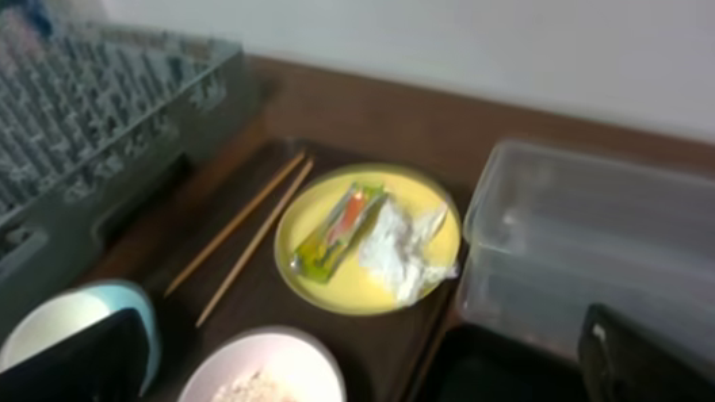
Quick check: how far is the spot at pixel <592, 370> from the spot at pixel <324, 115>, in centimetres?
~58 cm
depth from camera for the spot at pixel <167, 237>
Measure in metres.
About 0.49 m.
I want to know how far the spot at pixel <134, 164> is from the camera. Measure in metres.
The camera is 0.50 m from the spot at pixel <134, 164>.
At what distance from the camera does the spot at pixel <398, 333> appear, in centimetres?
Its depth is about 39 cm.
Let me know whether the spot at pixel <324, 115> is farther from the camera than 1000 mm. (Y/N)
N
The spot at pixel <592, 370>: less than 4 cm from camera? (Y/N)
N
